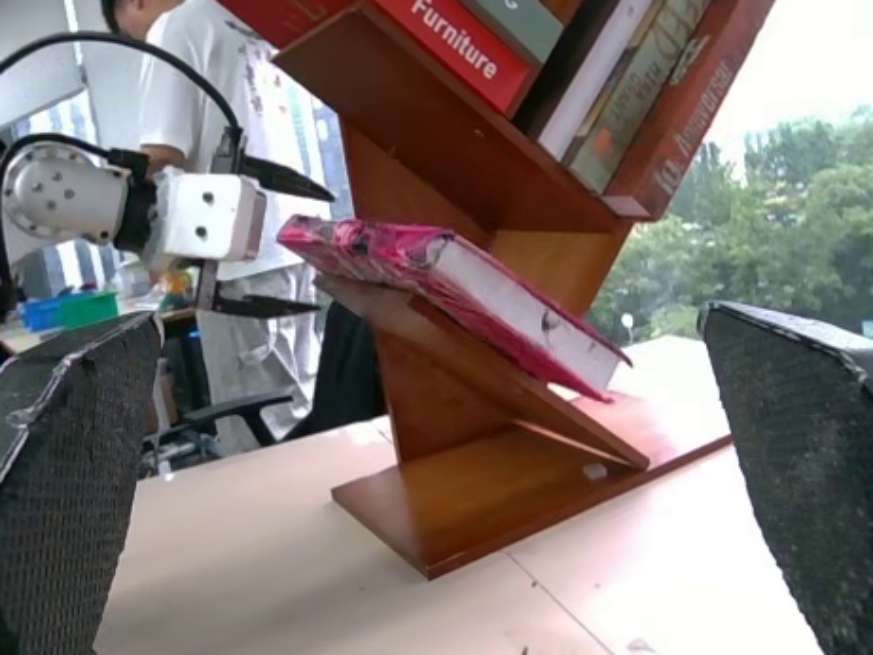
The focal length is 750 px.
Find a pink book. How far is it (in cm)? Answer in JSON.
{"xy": [451, 284], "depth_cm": 37.3}
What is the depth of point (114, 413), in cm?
8.4
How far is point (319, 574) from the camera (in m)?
0.473
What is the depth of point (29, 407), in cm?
6.9
